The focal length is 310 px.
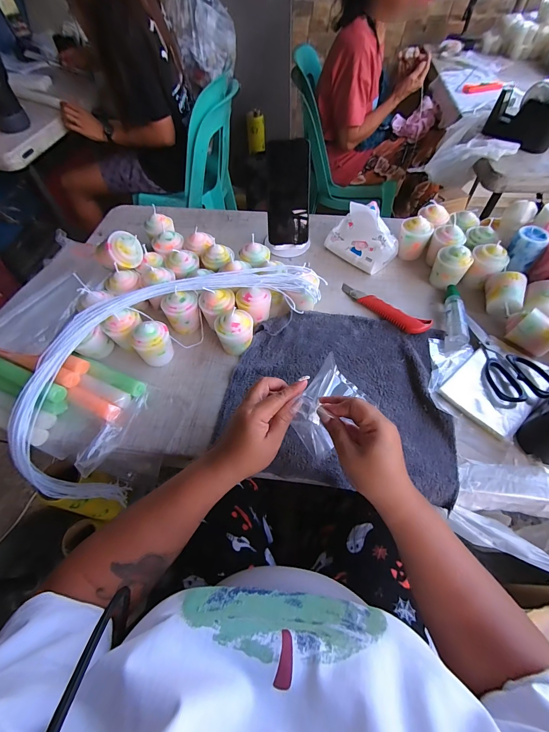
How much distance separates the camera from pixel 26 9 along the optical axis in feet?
4.803

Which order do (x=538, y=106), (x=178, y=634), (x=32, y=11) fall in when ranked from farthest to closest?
1. (x=32, y=11)
2. (x=538, y=106)
3. (x=178, y=634)

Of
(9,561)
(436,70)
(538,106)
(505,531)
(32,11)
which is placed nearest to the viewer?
(505,531)

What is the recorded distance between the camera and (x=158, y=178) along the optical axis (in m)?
1.254

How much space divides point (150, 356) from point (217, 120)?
3.572ft

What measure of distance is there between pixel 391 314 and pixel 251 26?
1834mm

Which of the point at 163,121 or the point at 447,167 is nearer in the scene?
the point at 447,167

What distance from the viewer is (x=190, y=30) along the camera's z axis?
4.676 ft

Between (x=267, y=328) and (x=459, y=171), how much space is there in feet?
2.870

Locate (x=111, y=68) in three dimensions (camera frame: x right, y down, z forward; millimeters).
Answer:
(-513, -937, 965)

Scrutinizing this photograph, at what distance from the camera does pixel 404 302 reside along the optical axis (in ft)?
1.852

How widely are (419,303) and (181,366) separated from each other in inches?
17.04

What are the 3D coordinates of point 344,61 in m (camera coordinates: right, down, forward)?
(0.230, -0.993, 1.001)

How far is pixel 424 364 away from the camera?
0.474 meters

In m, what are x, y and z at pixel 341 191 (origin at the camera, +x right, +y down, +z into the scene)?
(0.288, -0.750, 1.319)

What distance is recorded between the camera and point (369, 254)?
0.587 metres

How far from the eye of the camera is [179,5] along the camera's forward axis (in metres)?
1.401

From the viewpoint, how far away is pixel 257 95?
5.507 feet

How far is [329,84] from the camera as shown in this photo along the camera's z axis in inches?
41.87

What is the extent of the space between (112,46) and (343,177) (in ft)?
2.846

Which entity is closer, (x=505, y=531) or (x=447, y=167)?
(x=505, y=531)

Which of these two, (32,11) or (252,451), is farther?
(32,11)

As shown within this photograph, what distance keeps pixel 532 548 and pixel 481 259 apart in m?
0.446
